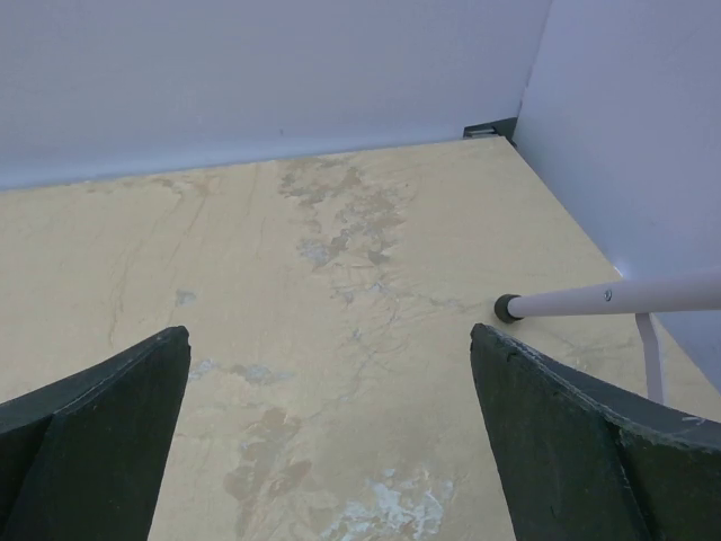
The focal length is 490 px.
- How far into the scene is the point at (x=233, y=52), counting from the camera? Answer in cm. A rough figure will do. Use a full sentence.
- In camera coordinates, the point at (x=233, y=52) has a depth of 46 cm.
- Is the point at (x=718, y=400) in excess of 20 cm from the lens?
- yes
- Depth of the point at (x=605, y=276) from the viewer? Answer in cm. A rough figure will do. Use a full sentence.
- From where the picture was taken, the point at (x=605, y=276) is about 39 cm away.
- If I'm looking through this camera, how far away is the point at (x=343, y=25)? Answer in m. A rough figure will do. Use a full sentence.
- Along the camera's viewing axis, the point at (x=343, y=25) is 0.47 m out.
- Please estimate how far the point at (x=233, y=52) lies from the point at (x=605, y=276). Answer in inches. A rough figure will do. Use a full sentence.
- Going straight from the point at (x=233, y=52) to the point at (x=605, y=276) covers 15 in.
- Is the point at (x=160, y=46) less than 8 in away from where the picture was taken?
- no
